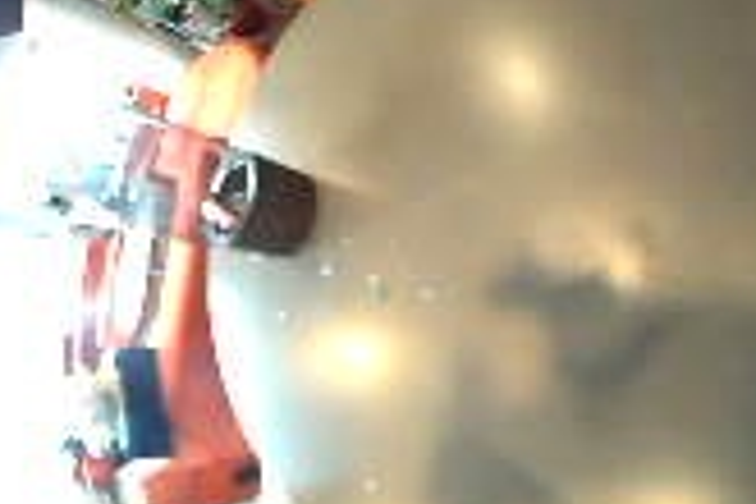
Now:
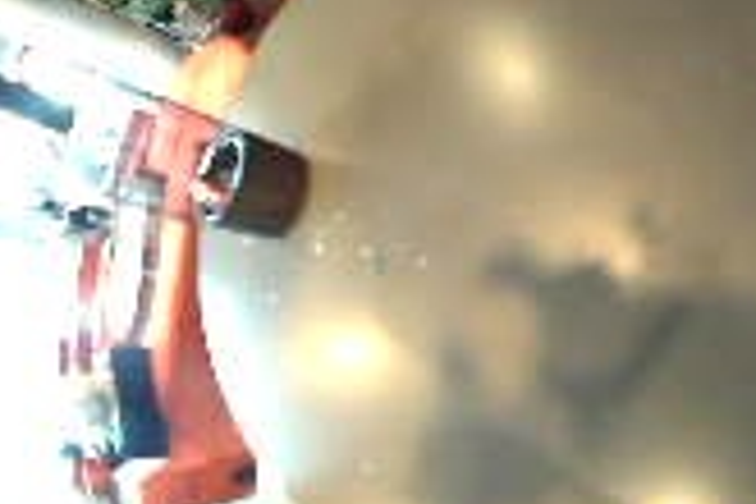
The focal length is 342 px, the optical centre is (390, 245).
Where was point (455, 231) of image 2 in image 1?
[461, 243]
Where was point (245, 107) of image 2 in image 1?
[255, 123]
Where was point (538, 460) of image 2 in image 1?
[537, 468]
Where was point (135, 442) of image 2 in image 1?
[138, 441]
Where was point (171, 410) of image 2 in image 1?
[176, 410]
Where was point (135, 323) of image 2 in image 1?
[140, 322]
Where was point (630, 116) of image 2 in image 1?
[633, 134]
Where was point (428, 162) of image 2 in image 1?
[435, 175]
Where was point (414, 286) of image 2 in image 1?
[420, 296]
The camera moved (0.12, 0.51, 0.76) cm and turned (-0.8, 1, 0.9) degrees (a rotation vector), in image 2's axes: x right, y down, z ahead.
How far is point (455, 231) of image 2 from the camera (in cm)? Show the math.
In image 1: (461, 243)
Lens distortion: small
With the camera's turn undone = (461, 243) rotated by (0.8, -1, -0.9) degrees = (455, 237)
Parallax in y = 237 − 231 = 6 px, too small to triangulate
Depth by eye ≈ 27.6 cm
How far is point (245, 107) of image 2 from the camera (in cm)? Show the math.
In image 1: (255, 123)
Lens distortion: too large to triangulate
Depth by eye ≈ 54.5 cm
